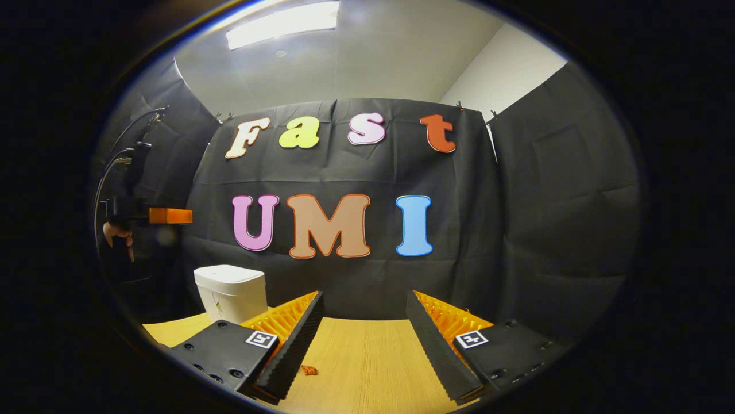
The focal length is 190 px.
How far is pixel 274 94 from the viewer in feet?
5.399

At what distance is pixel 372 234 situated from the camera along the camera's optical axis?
0.794m

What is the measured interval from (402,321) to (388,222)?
0.501 meters

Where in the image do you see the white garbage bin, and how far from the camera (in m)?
[231,291], 0.390 m

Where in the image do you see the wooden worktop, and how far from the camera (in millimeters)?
(368, 357), 437 millimeters

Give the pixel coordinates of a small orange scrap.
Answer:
[309,370]

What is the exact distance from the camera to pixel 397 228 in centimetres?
79.2

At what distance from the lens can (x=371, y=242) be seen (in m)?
0.791

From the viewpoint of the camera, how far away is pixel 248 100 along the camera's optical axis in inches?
64.33

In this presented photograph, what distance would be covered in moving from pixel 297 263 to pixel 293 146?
67.3cm

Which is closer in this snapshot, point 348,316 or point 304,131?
point 348,316

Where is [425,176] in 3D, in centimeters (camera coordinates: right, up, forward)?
(29.0, 25.2, 82.1)

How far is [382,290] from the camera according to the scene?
764 mm

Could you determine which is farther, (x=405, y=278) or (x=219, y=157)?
(x=219, y=157)

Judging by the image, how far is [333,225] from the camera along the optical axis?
2.640ft

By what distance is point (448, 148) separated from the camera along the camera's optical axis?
83.2 cm

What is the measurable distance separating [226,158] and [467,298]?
5.336ft

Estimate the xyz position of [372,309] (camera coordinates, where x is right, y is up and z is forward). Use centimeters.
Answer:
(4.3, -41.9, 75.6)

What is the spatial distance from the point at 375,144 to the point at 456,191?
46.7 centimetres
